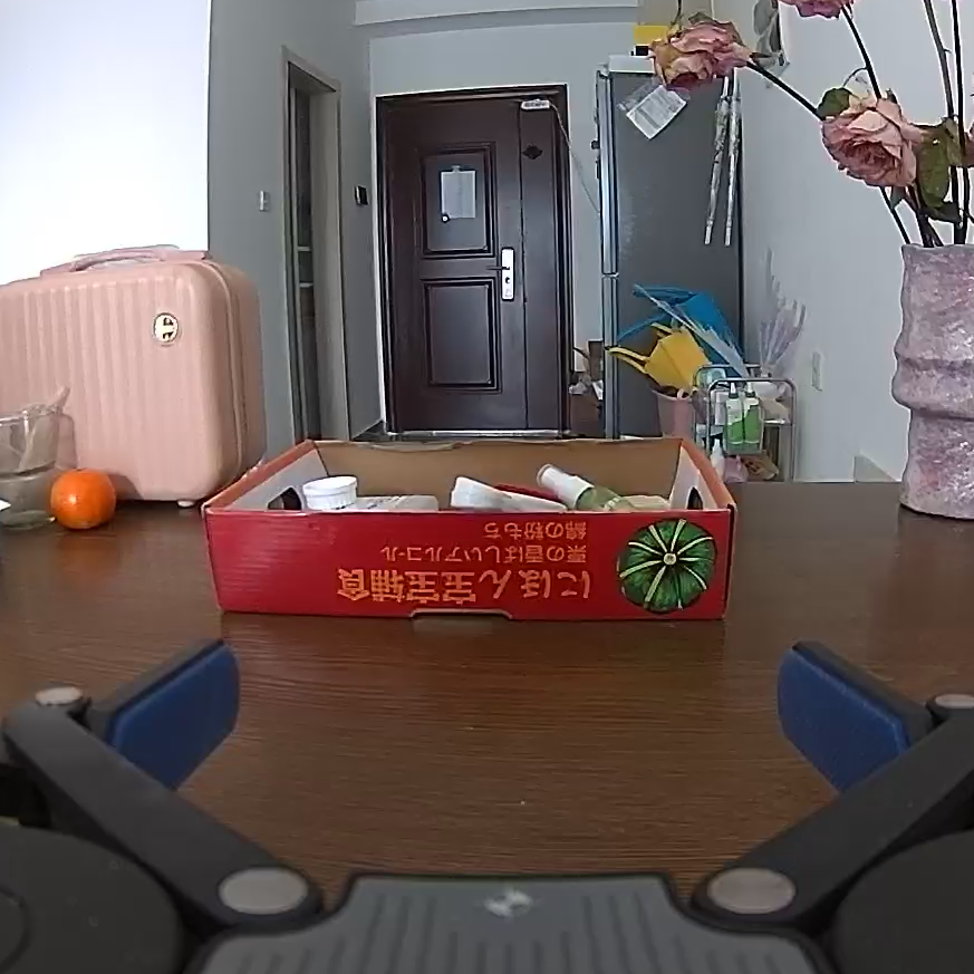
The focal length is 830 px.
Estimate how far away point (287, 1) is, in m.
3.40
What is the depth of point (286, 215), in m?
3.66
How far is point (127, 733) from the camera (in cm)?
9.1
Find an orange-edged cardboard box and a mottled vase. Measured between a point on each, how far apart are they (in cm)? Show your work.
Orange-edged cardboard box: pixel (276, 560), depth ≈ 49.9 cm
Mottled vase: pixel (964, 298), depth ≈ 61.6 cm
Offset across the image ≈ 56.2 cm
Depth offset = 61.6 - 49.9 = 11.7 cm
Straight-line distance = √(offset across the image² + depth offset²) = √(56.2² + 11.7²) = 57.4 cm
